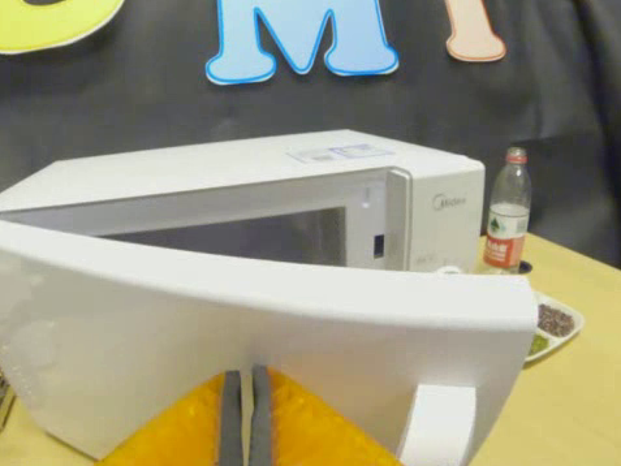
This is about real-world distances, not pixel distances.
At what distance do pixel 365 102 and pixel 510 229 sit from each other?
0.355 meters

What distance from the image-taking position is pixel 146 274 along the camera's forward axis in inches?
6.14

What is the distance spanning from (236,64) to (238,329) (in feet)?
1.913

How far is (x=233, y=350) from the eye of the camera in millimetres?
155

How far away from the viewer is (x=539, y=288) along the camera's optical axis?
0.590 meters

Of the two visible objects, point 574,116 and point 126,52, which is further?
point 574,116

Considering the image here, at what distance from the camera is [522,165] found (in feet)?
1.877

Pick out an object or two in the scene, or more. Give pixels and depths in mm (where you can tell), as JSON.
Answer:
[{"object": "microwave oven", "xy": [240, 229]}, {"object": "handle", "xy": [439, 424], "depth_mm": 120}, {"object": "door", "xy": [188, 333], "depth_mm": 158}]

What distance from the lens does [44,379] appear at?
8.89 inches

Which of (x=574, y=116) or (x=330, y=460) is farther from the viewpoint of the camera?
(x=574, y=116)

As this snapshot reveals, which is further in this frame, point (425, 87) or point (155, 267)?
point (425, 87)

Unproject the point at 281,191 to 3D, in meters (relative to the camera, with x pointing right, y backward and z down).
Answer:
(-0.020, -0.289, -0.032)

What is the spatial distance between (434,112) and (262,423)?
771 millimetres

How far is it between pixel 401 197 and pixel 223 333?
204mm

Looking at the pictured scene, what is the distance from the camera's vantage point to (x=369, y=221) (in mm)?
325

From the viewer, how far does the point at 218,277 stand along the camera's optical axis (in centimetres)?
15.4

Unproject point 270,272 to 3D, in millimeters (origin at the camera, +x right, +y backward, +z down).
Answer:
(-15, -157, 17)

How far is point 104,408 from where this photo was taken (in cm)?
21.3
